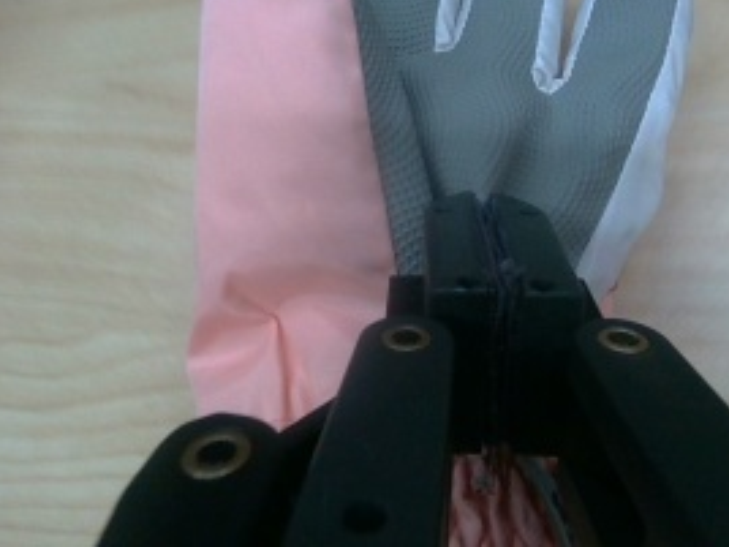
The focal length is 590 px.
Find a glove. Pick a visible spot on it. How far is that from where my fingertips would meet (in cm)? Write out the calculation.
Where the fingertips would meet: pixel (467, 254), depth ≈ 11.2 cm
Glove: pixel (390, 96), depth ≈ 11.9 cm
Forward = object depth - fingertip depth = 11.9 - 11.2 = 0.7 cm
Right of the fingertips ≈ -1.5 cm
Down from the fingertips ≈ -3.1 cm
Total distance = √(forward² + right² + down²) = √(0.7² + (-1.5)² + (-3.1)²) = 3.5 cm
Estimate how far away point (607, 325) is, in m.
0.075
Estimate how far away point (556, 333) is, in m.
0.076
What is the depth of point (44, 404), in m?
0.164
